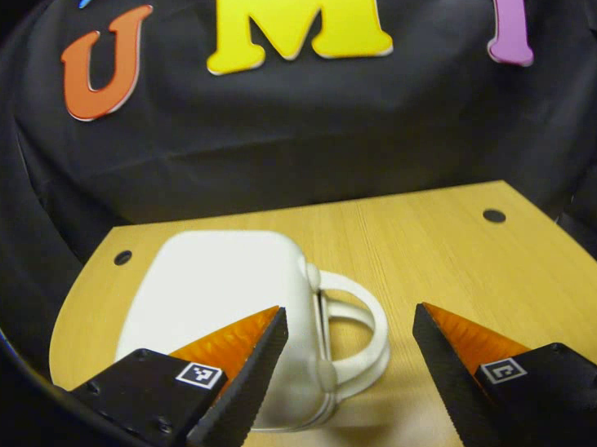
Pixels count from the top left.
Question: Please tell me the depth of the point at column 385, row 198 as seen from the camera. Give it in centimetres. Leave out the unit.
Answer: 55.9

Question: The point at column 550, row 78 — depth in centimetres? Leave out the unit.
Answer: 29.7

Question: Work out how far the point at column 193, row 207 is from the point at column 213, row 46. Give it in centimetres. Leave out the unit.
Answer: 39.5

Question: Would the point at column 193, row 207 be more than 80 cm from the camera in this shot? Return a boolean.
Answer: false

